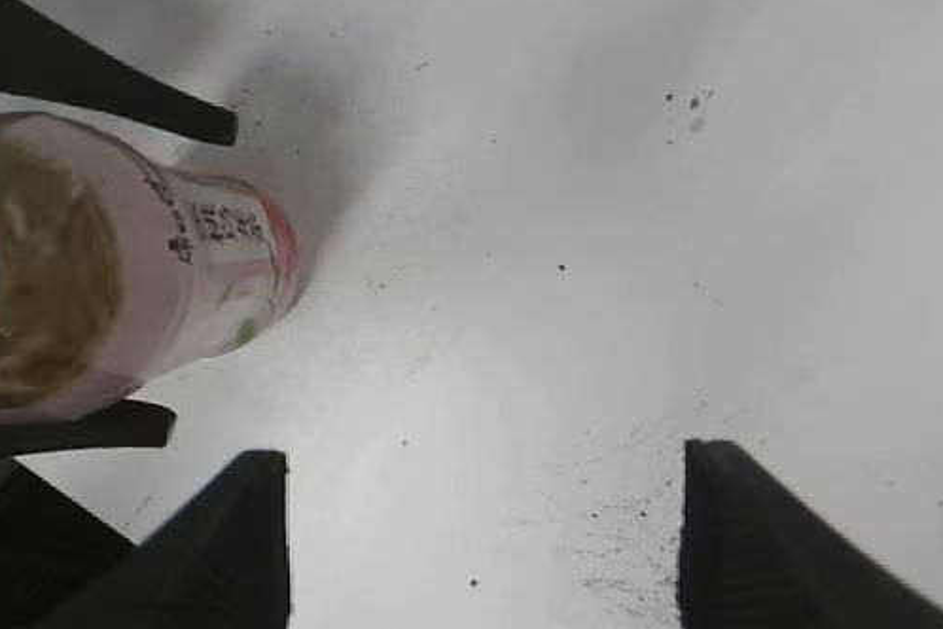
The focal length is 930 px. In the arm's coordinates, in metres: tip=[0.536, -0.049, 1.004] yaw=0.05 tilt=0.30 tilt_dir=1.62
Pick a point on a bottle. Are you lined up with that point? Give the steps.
Bottle: at (99, 264)
Going straight down, the gripper lands at: (480, 312)
Gap right in the image ≈ -0.072 m
Gap up in the image ≈ 0.030 m
Image right, in the arm's axes = (cos(yaw), sin(yaw)) = (cos(0.05), sin(0.05)) = (0.999, 0.050)
Image up, in the arm's axes = (-sin(yaw), cos(yaw)) = (-0.050, 0.999)
Move = gap right × image right + gap up × image up = -0.072 × (0.999, 0.050) + 0.030 × (-0.050, 0.999) = (-0.073, 0.026) m
Goal = tip + move = (0.536, -0.049) + (-0.073, 0.026) = (0.463, -0.023) m
Distance to move = √((-0.073)² + 0.026²) = 0.077 m
Lined up (within 0.02 m)? 0.077 ≥ 0.02, so no
